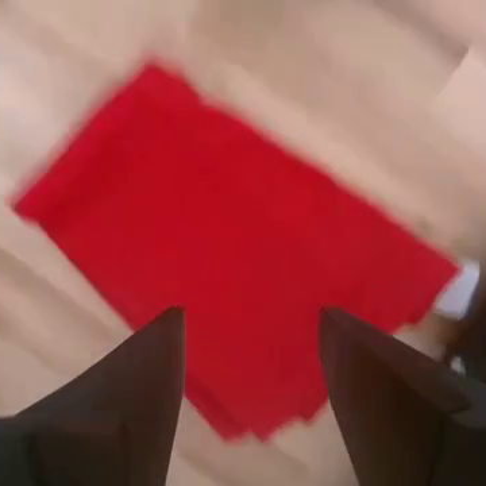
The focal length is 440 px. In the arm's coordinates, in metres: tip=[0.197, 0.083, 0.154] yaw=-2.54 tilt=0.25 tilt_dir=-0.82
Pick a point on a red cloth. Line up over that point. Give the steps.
Red cloth: pixel (234, 257)
Going straight down, the gripper lands at: (244, 247)
Error right in the picture: about -0.006 m
Error up in the picture: about -0.005 m
Picture right, in the arm's axes = (cos(yaw), sin(yaw)) = (cos(-2.54), sin(-2.54)) = (-0.824, -0.566)
Picture up, in the arm's axes = (-sin(yaw), cos(yaw)) = (0.566, -0.824)
Move = error right * picture right + error up * picture up = -0.006 * (-0.824, -0.566) + (-0.005) * (0.566, -0.824) = (0.002, 0.008) m
Target = tip + move = (0.197, 0.083) + (0.002, 0.008) = (0.199, 0.091) m
Distance to move = sqrt(0.002^2 + 0.008^2) = 0.008 m
Lined up to begin with (within 0.02 m)? 0.008 < 0.02, so yes
